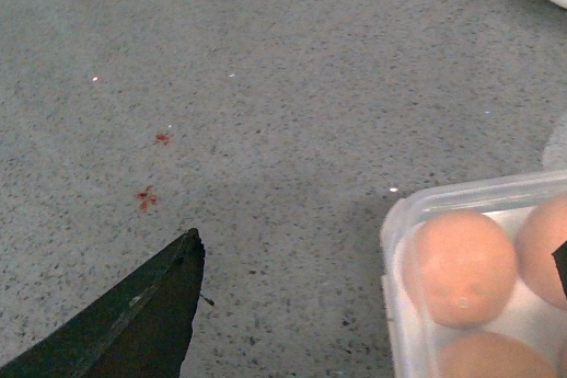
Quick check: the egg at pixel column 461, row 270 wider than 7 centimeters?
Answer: no
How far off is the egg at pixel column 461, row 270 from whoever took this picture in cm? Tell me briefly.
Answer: Maybe 14.5 centimeters.
